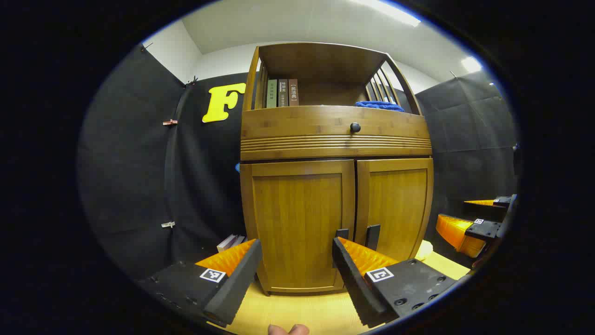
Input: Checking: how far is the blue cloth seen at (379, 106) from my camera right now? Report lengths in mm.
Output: 423 millimetres
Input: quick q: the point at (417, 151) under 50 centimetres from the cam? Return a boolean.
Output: True
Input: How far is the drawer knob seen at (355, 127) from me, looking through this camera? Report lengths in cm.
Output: 32.7 centimetres
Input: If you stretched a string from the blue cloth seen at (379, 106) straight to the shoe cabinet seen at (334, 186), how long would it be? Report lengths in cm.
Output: 36.7 centimetres
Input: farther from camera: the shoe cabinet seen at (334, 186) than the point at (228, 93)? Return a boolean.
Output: False
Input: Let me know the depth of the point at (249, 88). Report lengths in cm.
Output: 39.4 centimetres
